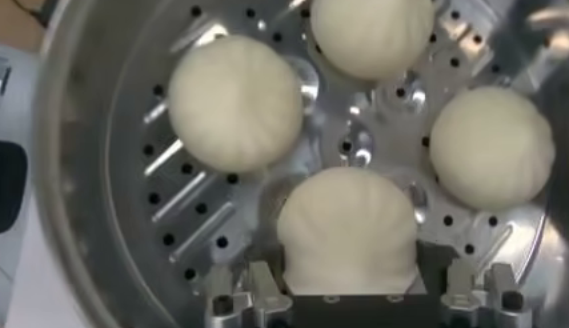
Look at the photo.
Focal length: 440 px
distance from camera to pixel (380, 150)?

Around 10.7 inches.

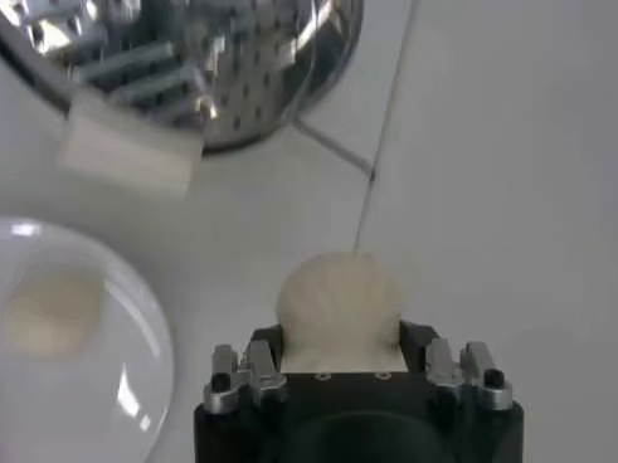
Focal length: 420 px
distance from camera to pixel (79, 196)?

Around 17.4 inches.

